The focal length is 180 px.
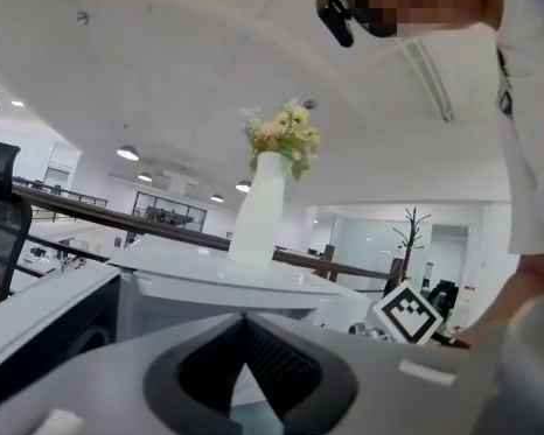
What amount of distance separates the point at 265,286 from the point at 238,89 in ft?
10.897

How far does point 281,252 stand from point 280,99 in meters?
2.776

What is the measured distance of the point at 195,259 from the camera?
25.5 centimetres

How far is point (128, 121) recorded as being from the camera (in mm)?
3065

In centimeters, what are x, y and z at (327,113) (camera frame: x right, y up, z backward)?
(102.2, 183.1, -291.6)

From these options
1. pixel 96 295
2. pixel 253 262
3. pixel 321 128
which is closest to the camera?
pixel 96 295

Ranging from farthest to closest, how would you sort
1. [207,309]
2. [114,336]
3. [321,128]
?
[321,128] > [207,309] > [114,336]

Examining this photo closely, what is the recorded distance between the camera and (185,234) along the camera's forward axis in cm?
78.0

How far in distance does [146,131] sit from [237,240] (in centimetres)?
487.1

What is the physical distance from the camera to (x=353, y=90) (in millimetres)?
2346

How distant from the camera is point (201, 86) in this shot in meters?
2.517

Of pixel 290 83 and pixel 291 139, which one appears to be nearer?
pixel 291 139

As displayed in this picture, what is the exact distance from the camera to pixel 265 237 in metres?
0.350

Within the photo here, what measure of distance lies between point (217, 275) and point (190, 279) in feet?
0.134

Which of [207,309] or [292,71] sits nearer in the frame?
[207,309]

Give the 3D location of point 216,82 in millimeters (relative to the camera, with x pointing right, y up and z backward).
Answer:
(-824, 2276, -2447)

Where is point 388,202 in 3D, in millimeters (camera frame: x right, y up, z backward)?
(1985, 275, -2835)

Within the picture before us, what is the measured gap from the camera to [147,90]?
7.811ft

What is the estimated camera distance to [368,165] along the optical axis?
10.336ft

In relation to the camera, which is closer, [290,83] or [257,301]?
[257,301]

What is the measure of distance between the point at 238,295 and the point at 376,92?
10.848 feet

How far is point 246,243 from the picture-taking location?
33.5 cm

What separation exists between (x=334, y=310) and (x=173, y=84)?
374.4 cm
